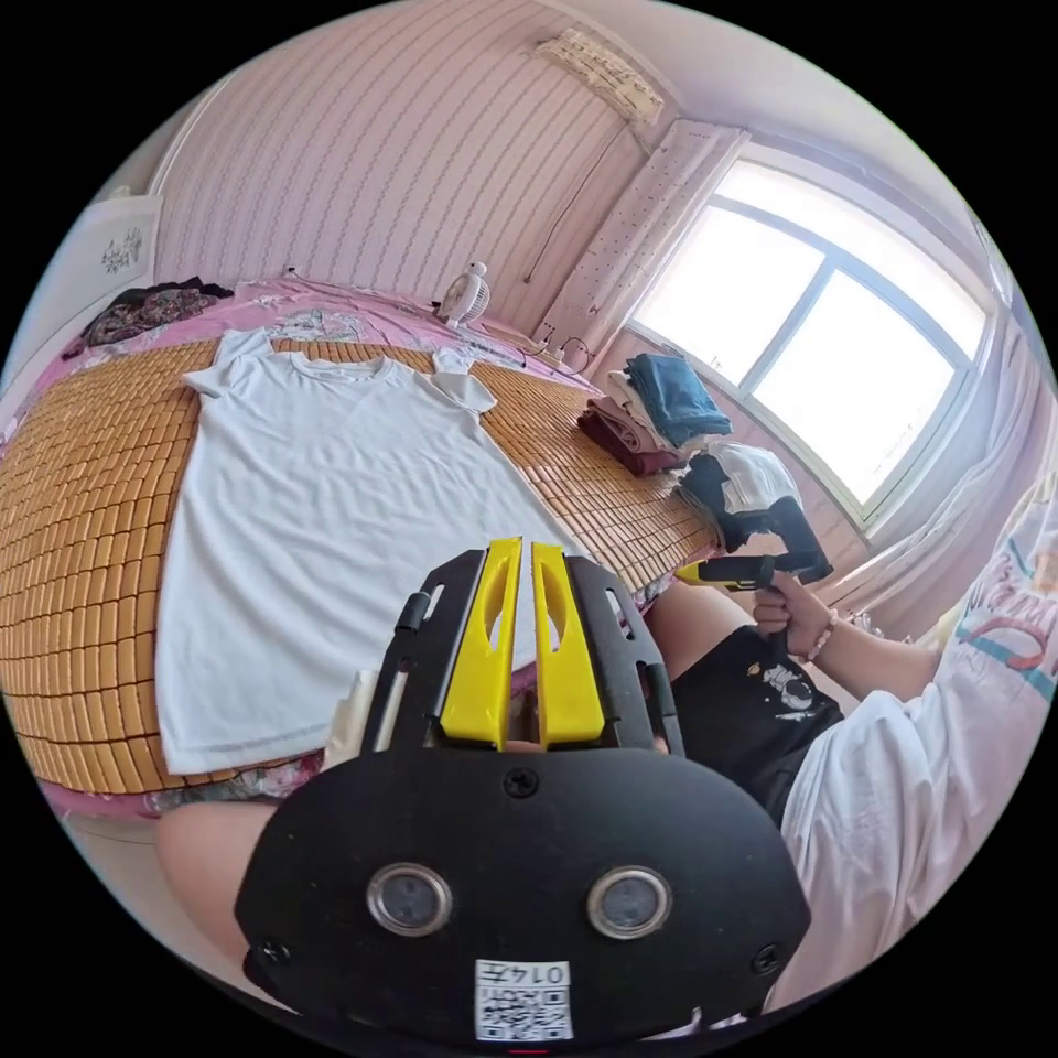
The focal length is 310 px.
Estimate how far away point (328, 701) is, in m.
0.21
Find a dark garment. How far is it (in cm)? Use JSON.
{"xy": [593, 424], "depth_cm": 97.6}
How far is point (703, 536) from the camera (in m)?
0.88
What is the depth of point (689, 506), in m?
0.99
